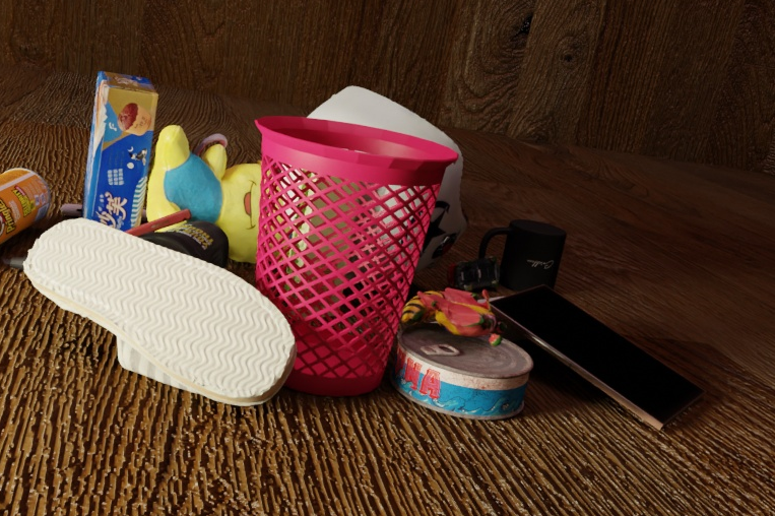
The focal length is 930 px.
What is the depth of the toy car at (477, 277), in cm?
124.6
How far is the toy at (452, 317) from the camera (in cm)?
91.2
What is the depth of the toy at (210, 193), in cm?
117.9
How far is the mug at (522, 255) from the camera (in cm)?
129.5
